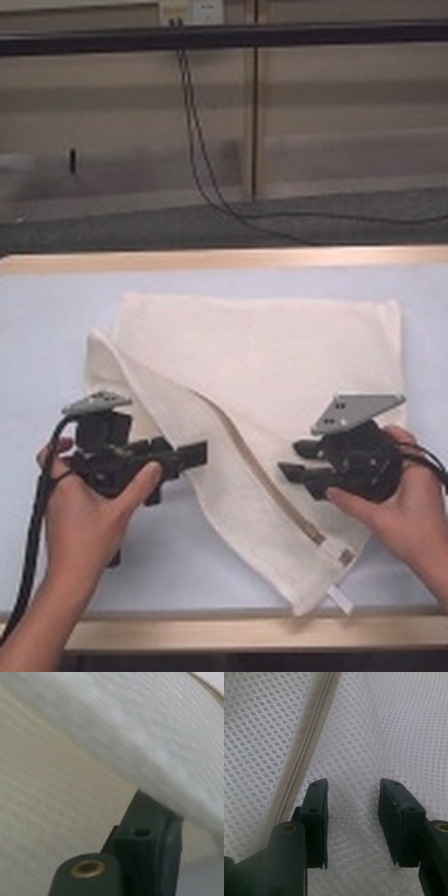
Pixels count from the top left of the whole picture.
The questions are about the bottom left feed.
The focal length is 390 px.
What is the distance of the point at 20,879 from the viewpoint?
13.6 cm

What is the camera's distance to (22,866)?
136mm

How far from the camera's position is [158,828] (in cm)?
7.8

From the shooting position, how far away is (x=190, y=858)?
167 millimetres

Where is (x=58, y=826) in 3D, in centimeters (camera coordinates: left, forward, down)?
(1.8, 14.9, 1.5)

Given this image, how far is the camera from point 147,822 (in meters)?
0.08

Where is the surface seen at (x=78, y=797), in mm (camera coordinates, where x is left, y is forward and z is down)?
(12, 158, 5)

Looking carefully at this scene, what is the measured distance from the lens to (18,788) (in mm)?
148

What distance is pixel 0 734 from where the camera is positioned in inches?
5.95

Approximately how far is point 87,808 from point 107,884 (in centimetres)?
9.1

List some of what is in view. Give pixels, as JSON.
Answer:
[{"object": "cloth", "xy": [98, 698]}]

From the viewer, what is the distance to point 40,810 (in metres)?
0.15
